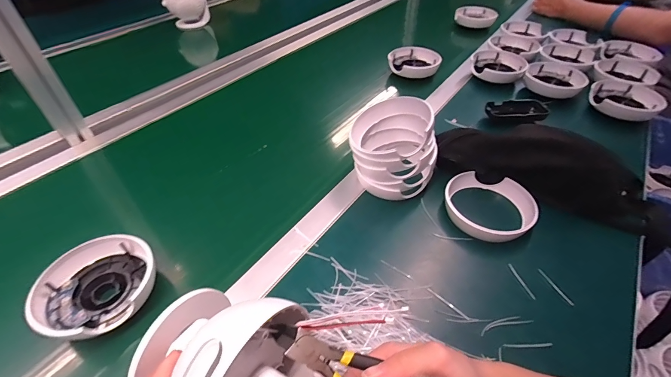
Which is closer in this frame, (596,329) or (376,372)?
(376,372)

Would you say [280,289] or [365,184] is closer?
[280,289]

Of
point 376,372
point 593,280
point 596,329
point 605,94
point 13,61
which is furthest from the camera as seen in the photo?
point 605,94

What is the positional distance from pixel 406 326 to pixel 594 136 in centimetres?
64.8

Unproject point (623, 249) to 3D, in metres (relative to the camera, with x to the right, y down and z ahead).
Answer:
(0.384, 0.082, 0.441)

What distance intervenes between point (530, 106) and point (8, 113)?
121.2 cm

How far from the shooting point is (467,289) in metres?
0.38

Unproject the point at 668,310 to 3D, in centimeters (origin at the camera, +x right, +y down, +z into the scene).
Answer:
(42.1, 15.4, 41.8)

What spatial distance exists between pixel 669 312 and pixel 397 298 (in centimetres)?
35.6

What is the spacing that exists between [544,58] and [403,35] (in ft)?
3.17

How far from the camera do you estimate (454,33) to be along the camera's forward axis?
106.6cm

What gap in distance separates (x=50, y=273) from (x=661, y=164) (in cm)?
159.2

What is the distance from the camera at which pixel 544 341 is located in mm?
344

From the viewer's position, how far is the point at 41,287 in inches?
13.96

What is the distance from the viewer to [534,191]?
1.553 feet

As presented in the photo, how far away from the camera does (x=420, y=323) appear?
35.7cm

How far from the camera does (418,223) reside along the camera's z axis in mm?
465

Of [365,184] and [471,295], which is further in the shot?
[365,184]

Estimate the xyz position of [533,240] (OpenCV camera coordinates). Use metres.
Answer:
(0.256, 0.067, 0.427)

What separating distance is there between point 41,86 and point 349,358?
0.64m

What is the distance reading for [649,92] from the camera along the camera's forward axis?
665 mm

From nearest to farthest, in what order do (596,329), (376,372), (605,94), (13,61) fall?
(376,372) → (596,329) → (13,61) → (605,94)

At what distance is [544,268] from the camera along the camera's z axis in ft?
1.33
